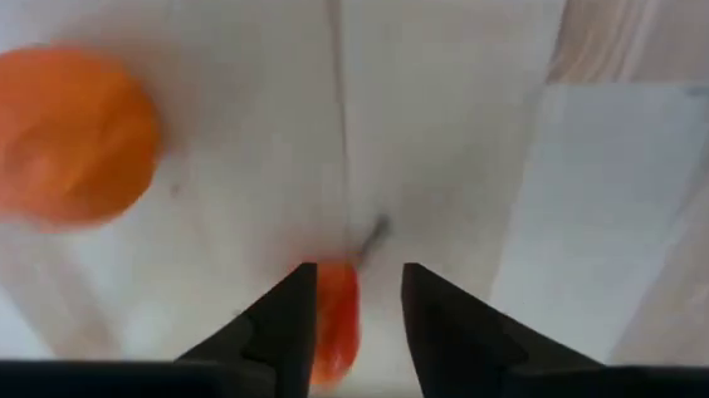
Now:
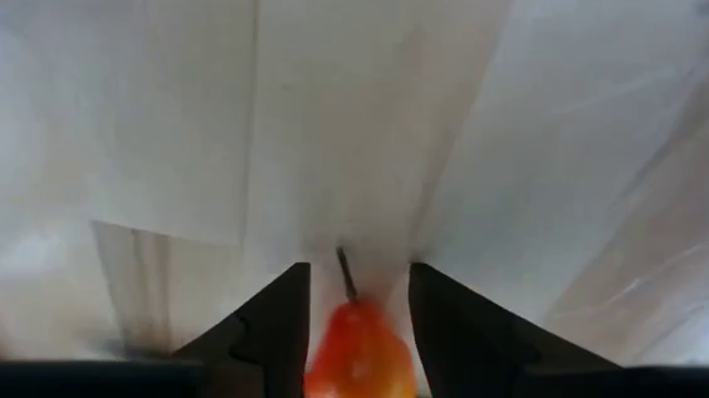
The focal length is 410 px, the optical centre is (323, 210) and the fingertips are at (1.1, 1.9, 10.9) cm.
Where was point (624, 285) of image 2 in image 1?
[688, 300]
